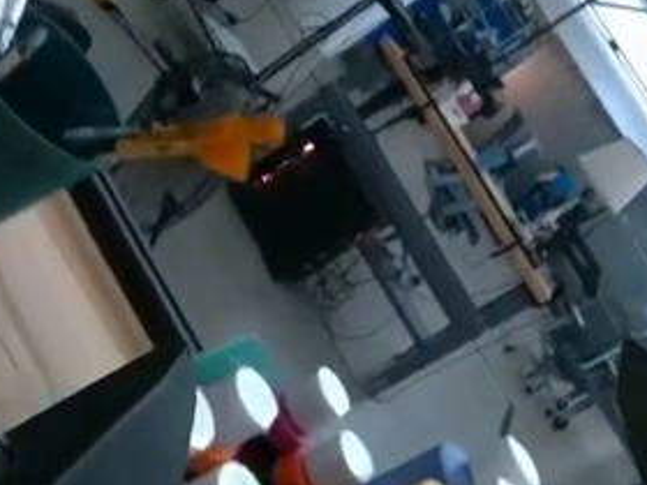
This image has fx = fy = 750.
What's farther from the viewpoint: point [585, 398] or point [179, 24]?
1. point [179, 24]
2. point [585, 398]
2
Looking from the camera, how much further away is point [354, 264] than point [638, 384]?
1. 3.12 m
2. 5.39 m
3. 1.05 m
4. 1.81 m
1
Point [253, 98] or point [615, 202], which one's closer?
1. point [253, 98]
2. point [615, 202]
1
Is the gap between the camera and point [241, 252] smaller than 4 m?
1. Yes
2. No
1
